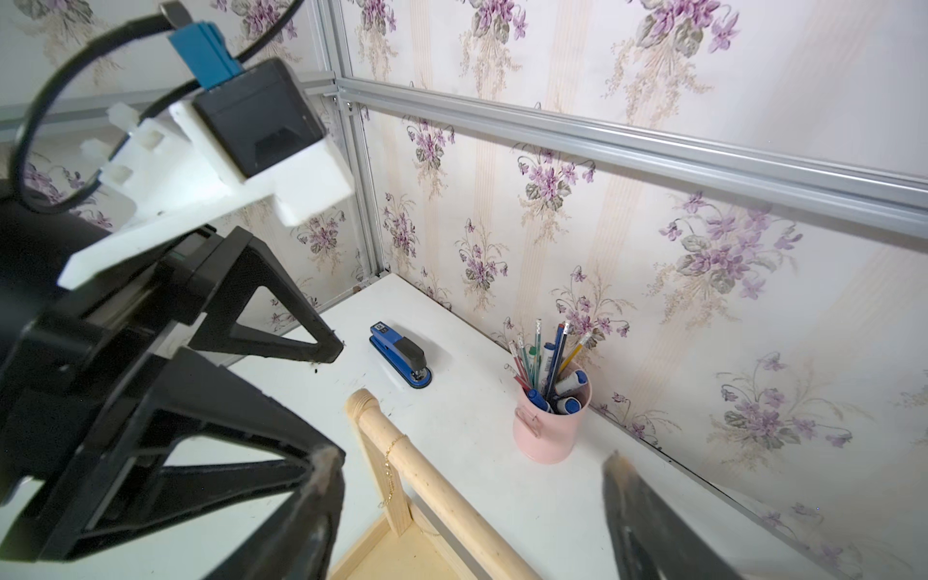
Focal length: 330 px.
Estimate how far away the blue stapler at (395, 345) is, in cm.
60.6
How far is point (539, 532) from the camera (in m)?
0.405
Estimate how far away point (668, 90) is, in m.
0.323
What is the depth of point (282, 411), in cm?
13.6
